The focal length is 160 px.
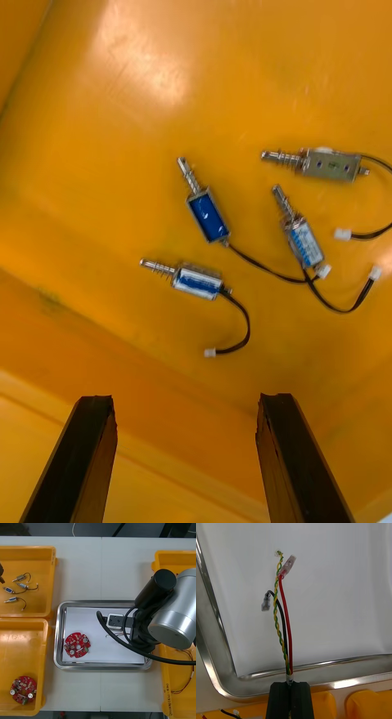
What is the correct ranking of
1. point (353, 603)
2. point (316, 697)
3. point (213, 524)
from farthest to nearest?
point (316, 697)
point (353, 603)
point (213, 524)

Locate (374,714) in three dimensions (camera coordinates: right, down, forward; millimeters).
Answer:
(99, 115, 208)

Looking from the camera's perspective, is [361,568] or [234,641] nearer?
[361,568]

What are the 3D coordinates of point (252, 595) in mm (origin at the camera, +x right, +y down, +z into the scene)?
(-50, -30, 190)

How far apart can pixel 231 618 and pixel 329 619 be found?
0.122m

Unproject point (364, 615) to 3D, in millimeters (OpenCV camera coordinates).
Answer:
(87, -7, 202)

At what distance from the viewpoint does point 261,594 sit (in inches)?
7.46

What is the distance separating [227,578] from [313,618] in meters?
0.114

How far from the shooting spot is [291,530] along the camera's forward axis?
0.166 metres

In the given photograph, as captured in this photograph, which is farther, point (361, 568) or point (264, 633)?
point (264, 633)

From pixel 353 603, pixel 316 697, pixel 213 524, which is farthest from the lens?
pixel 316 697

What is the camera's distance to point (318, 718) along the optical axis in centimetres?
19.8

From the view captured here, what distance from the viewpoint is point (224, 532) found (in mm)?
165

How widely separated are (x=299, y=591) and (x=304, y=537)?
5.9cm

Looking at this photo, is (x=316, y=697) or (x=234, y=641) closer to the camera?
(x=234, y=641)

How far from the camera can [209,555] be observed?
17.3 centimetres

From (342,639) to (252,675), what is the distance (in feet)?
0.432

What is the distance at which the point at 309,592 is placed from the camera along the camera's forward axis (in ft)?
0.623

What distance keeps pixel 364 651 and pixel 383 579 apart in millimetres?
94

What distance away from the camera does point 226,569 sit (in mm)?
179

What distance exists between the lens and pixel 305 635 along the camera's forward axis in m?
0.210

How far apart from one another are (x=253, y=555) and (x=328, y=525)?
8.8 cm

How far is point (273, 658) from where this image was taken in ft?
0.725
